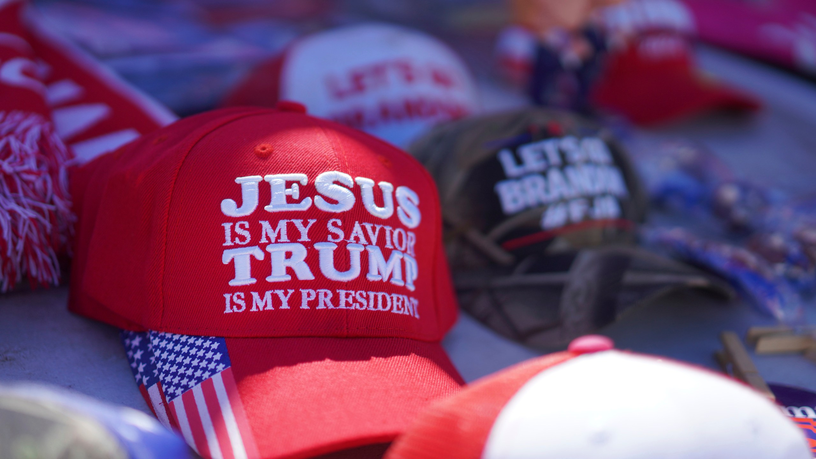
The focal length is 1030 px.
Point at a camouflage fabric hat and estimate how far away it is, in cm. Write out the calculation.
Position in the image: (546, 224)
Edges: (440, 126), (634, 305)
Apparent size = sqrt((634 - 440)^2 + (305 - 126)^2) = 264 px
Actual size: about 18.0 cm
Depth = focal length * actual size / apparent size = 1030 * 18.0 / 264 = 70.2 cm
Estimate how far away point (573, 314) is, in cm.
64.7
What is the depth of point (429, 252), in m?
0.626
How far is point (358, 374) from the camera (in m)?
0.545
